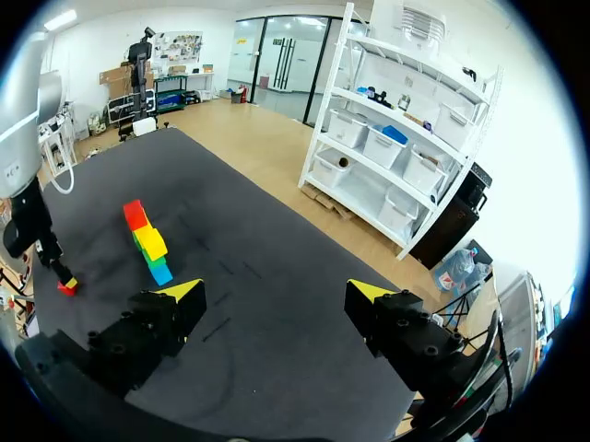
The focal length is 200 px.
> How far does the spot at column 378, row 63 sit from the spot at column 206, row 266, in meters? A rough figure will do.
That's roughly 1.87m.
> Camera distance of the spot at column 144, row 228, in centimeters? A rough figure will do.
Roughly 24cm from the viewpoint.
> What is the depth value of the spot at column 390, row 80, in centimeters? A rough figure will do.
Roughly 116cm.
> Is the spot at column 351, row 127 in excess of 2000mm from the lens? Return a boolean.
False
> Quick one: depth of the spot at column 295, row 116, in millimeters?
Estimated at 3218mm.
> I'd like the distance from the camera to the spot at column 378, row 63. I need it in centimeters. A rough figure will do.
About 113cm.
